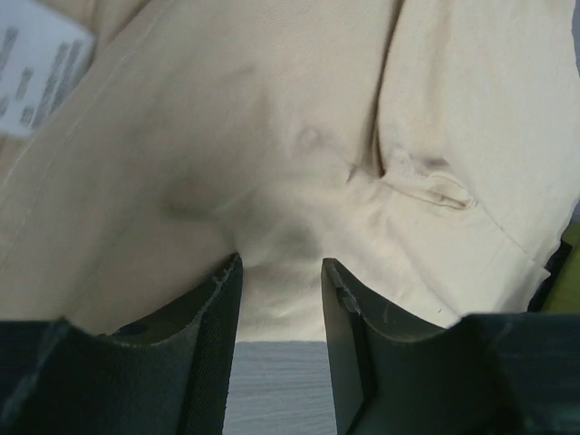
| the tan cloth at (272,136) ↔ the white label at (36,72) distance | 7.8cm |
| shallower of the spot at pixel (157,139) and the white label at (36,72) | the white label at (36,72) |
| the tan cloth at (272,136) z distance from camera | 14.3cm |
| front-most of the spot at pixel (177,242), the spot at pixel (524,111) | the spot at pixel (177,242) |
